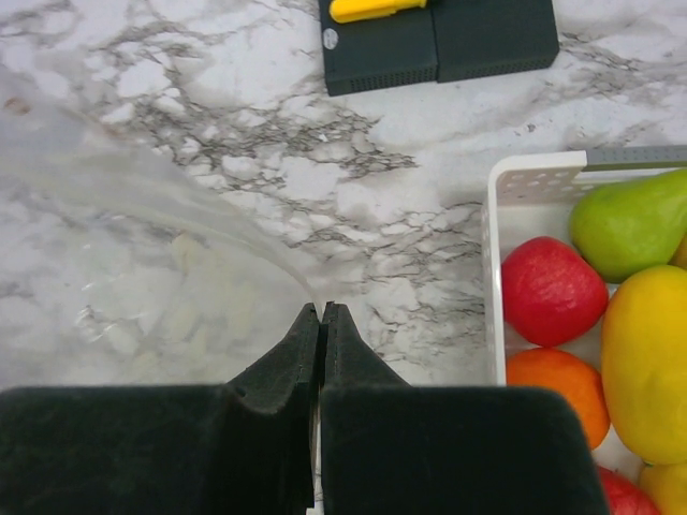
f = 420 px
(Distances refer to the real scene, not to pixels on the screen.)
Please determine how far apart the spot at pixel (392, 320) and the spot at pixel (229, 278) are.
Approximately 15.4 cm.
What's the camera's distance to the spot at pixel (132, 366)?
It's about 39.1 cm away.
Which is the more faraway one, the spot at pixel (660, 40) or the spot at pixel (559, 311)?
It would be the spot at pixel (660, 40).
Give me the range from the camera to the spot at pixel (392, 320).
I'd say 36.3 cm.
